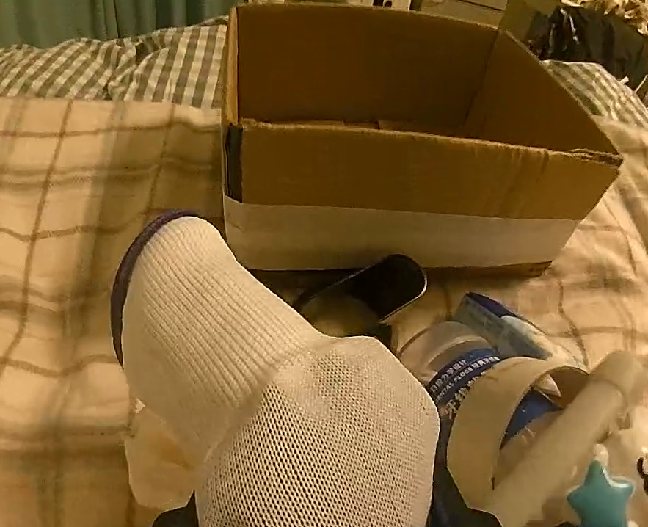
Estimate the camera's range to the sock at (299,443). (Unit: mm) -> 82 mm
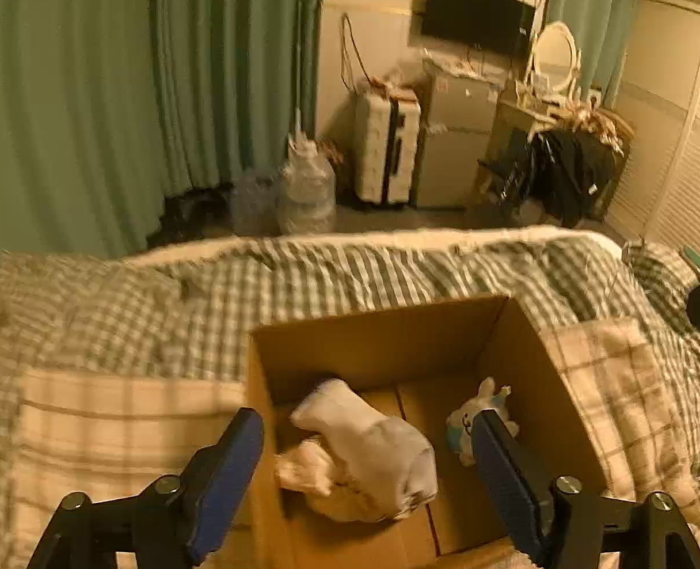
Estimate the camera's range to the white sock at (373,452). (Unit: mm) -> 215 mm
